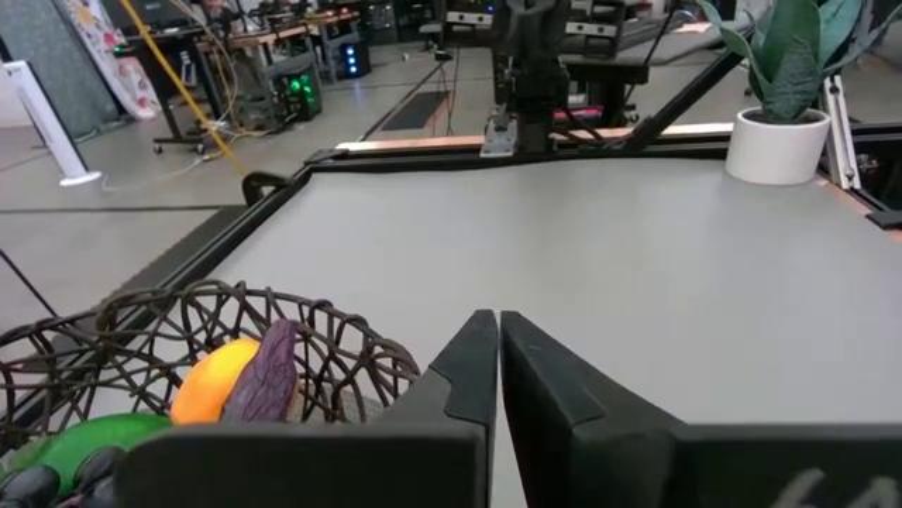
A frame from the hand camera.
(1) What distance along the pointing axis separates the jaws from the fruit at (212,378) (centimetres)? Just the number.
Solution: 8.8
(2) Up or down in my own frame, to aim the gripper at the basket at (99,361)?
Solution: down
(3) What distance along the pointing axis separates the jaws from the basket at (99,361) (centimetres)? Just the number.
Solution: 13.3
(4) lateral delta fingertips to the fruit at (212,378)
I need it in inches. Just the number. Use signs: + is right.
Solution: -5.0
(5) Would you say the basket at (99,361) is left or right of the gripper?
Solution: left
